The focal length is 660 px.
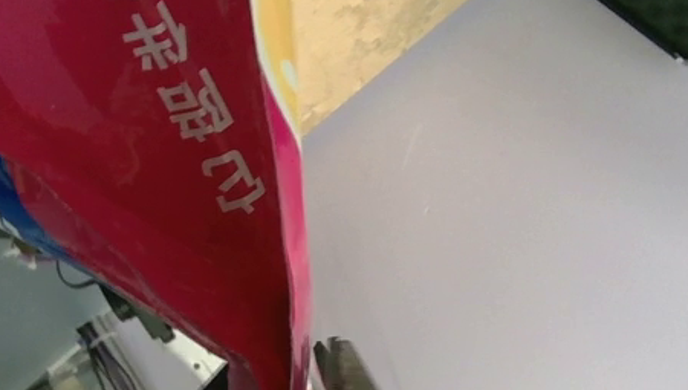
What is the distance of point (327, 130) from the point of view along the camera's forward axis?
874 mm

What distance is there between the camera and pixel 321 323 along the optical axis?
845 millimetres

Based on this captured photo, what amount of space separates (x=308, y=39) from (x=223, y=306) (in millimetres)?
562

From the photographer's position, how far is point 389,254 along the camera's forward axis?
833 millimetres

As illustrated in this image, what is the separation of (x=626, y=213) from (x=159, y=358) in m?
0.628

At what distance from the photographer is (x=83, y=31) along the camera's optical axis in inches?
4.57

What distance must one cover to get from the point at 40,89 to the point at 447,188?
0.728 metres

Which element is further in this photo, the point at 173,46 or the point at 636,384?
the point at 636,384

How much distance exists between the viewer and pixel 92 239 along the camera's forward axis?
118 millimetres

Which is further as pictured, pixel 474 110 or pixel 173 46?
pixel 474 110

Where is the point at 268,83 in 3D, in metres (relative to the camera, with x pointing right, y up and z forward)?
(-0.012, 0.018, 0.109)

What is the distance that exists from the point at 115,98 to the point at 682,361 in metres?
0.775

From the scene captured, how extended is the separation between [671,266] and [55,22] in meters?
0.769

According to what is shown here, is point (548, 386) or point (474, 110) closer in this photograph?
point (548, 386)

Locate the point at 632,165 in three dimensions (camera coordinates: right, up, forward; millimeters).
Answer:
(336, 33, 772)

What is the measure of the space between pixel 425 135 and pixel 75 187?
0.740 m

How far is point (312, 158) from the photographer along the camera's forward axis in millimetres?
875

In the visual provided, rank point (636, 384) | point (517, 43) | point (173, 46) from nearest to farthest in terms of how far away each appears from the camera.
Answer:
point (173, 46) → point (636, 384) → point (517, 43)

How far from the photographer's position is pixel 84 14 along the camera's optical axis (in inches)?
4.55

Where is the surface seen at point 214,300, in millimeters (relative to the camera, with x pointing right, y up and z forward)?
(-22, -18, 111)

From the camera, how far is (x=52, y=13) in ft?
0.384

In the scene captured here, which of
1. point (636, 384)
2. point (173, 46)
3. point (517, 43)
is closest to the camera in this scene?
point (173, 46)

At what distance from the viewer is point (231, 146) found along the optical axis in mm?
111
